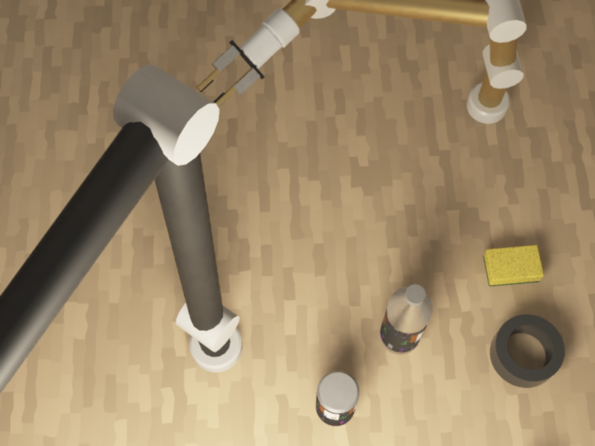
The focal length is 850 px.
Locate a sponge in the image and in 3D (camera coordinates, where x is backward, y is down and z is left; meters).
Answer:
[513, 265], at (-1.485, 0.075, -0.377)

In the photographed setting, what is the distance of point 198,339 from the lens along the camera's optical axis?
1298mm

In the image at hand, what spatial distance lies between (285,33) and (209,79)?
0.155m

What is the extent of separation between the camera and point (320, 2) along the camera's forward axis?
1.490 m

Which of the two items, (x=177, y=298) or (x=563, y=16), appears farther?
(x=563, y=16)

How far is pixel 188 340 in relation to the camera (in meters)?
1.467

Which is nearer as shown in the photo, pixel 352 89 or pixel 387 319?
pixel 387 319

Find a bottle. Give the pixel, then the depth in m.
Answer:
[405, 320], 1.304 m

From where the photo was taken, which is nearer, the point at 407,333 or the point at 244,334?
the point at 407,333

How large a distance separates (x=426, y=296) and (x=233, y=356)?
1.117ft

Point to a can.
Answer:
(337, 398)

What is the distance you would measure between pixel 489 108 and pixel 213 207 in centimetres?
55.3

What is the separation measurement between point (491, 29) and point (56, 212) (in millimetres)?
833

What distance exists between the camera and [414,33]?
1720mm

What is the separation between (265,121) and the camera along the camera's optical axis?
1639mm

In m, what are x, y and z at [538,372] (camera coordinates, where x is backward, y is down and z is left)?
(-1.395, 0.245, -0.395)

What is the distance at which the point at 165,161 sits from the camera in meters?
0.789

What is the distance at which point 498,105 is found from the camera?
1.611 meters

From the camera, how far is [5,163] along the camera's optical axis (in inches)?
63.18

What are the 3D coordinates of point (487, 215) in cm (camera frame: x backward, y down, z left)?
(-155.9, -1.3, -34.8)
